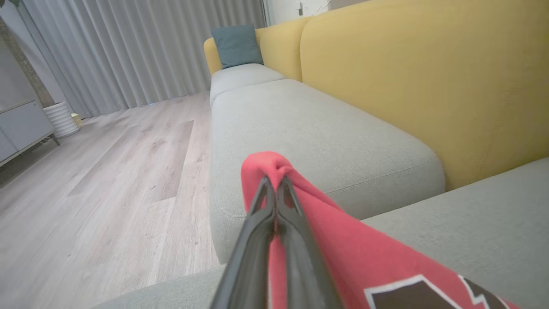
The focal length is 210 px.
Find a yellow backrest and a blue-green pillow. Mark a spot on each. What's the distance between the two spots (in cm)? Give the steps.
Yellow backrest: pixel (435, 62), depth ≈ 48.0 cm
Blue-green pillow: pixel (235, 39), depth ≈ 219.4 cm
Gap in the image plane ≈ 134.2 cm
Depth gap = 219.4 - 48.0 = 171.4 cm
Distance = sqrt(gap in the image plane^2 + depth gap^2) = sqrt(134.2^2 + 171.4^2) = 217.7 cm
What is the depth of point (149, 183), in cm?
120.2
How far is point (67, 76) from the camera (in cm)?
268.6
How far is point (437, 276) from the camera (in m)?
0.093
